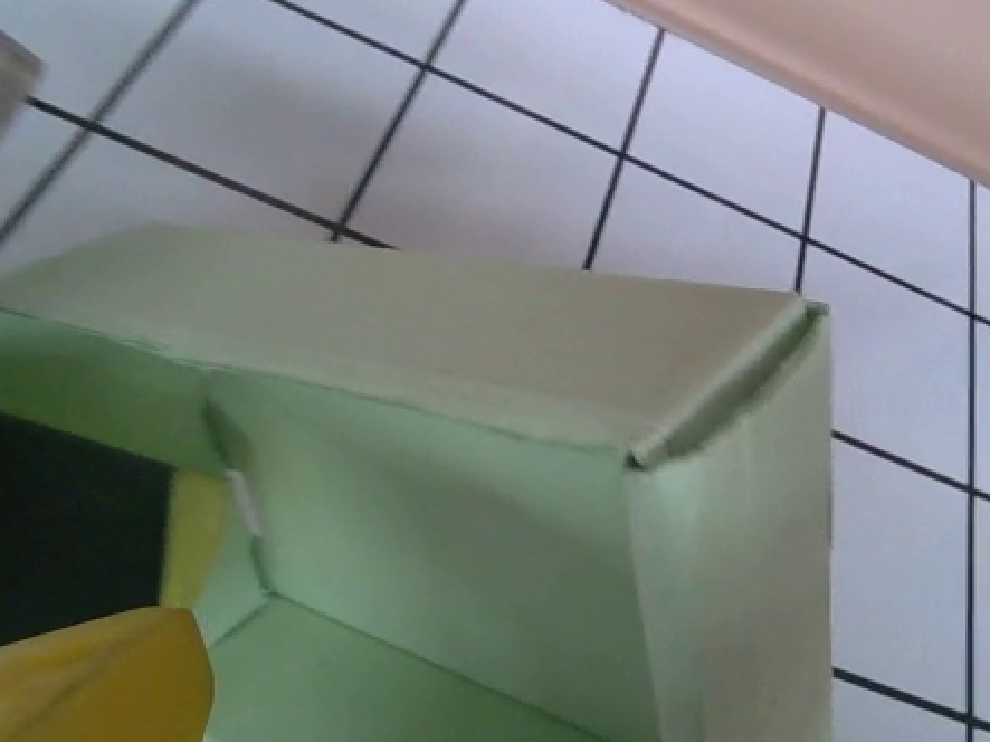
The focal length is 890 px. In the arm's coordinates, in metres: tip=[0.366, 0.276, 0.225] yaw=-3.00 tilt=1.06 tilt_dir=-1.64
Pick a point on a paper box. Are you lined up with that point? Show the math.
Paper box: pixel (448, 678)
Going straight down, the gripper lands at: (617, 650)
Gap right in the picture ~ 0.001 m
Gap up in the picture ~ 0.017 m (measured in the arm's xy plane; from this camera angle, the point appears below the landing spot)
Picture right, in the arm's axes = (cos(yaw), sin(yaw)) = (cos(-3.00), sin(-3.00)) = (-0.990, -0.141)
Picture up, in the arm's axes = (-sin(yaw), cos(yaw)) = (0.141, -0.990)
Move = gap right * picture right + gap up * picture up = 0.001 * (-0.990, -0.141) + 0.017 * (0.141, -0.990) = (0.001, -0.017) m
New position = tip + move = (0.366, 0.276) + (0.001, -0.017) = (0.367, 0.259) m
Distance to move = sqrt(0.001**2 + (-0.017)**2) = 0.017 m
Lined up (within 0.02 m)? 0.017 < 0.02, so yes
